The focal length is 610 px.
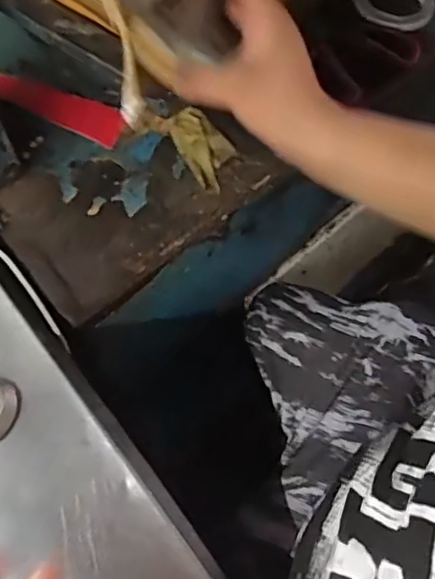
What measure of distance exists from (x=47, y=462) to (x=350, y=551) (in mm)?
257

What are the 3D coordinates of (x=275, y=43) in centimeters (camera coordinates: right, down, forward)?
(3.8, -16.2, 39.3)

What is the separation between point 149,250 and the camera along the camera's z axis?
0.599m

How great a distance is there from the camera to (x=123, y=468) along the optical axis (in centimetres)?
46.7

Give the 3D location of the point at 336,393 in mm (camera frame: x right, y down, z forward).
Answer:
(124, 107, 623)

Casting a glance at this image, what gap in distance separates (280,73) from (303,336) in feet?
1.193

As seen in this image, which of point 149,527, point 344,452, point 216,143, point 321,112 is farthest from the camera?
point 216,143

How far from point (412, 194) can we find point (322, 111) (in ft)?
0.279

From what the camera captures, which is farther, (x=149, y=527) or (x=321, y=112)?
(x=149, y=527)

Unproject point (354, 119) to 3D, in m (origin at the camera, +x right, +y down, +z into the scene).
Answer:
(0.096, -0.118, 0.413)

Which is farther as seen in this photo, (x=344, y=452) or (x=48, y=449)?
(x=344, y=452)

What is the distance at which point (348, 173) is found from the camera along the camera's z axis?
419 millimetres

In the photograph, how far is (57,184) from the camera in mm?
641

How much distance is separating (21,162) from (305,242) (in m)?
0.394

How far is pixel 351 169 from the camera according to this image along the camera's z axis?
0.415 metres

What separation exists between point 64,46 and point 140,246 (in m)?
0.191

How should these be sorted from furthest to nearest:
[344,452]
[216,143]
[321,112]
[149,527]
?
1. [216,143]
2. [344,452]
3. [149,527]
4. [321,112]

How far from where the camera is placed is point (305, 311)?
72.1 cm

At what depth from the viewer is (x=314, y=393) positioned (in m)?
0.653

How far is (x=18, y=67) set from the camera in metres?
0.718

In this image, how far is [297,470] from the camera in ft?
1.923

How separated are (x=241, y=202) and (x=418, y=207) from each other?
0.238 m
